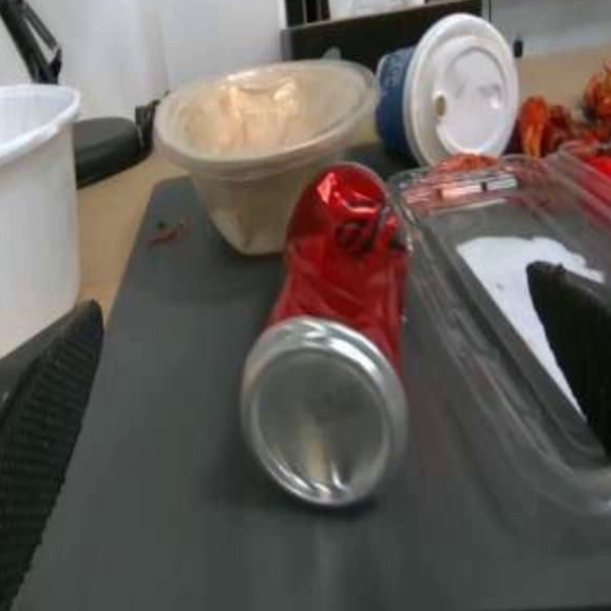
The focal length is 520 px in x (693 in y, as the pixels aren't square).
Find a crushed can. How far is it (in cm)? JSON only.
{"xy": [333, 335], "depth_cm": 15.6}
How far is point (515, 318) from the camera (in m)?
0.228
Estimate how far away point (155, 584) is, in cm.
16.5
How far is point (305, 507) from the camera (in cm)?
18.0
